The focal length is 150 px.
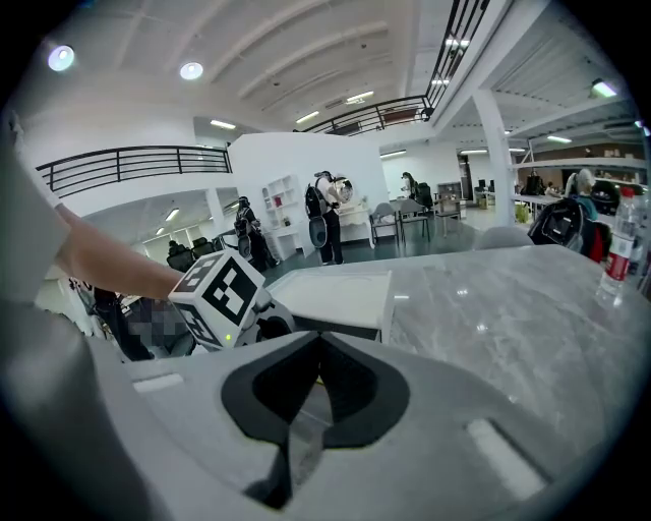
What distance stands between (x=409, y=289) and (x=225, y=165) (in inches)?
207.78

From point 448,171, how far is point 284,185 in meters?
4.838

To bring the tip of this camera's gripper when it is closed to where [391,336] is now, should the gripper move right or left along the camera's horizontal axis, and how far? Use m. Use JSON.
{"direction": "right", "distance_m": 0.127}

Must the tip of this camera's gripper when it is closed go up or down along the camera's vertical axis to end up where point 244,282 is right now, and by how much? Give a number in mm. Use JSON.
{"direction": "up", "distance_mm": 27}

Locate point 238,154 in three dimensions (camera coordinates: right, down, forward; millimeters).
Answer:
(-2312, -2870, 3474)

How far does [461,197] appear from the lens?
3684mm

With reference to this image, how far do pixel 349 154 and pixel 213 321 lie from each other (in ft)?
11.378

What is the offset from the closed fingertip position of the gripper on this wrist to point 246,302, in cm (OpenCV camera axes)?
(-7.2, -0.6, 4.2)

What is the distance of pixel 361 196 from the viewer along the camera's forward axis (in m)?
2.970

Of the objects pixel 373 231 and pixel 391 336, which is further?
pixel 373 231

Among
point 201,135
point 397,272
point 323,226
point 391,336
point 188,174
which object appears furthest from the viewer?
point 201,135

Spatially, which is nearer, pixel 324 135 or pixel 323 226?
pixel 323 226

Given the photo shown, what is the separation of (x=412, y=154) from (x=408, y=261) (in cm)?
518.4

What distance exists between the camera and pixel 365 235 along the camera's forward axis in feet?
10.161

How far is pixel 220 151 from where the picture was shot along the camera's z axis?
3414 mm

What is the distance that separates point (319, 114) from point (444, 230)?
6853 millimetres

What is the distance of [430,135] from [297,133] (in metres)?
3.384

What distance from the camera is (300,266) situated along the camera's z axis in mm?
2888

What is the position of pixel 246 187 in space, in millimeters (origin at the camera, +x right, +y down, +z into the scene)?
(-2051, -1907, 3728)

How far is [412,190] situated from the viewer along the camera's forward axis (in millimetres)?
3990

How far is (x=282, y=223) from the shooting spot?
3.729m

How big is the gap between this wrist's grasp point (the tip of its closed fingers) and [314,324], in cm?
14.8

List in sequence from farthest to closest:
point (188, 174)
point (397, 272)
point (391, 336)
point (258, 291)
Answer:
point (188, 174)
point (397, 272)
point (391, 336)
point (258, 291)

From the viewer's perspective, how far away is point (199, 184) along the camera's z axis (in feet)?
9.742

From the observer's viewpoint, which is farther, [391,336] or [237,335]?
[391,336]

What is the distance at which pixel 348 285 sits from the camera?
0.294 metres

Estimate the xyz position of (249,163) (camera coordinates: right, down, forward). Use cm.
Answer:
(-190.5, -248.9, 345.9)
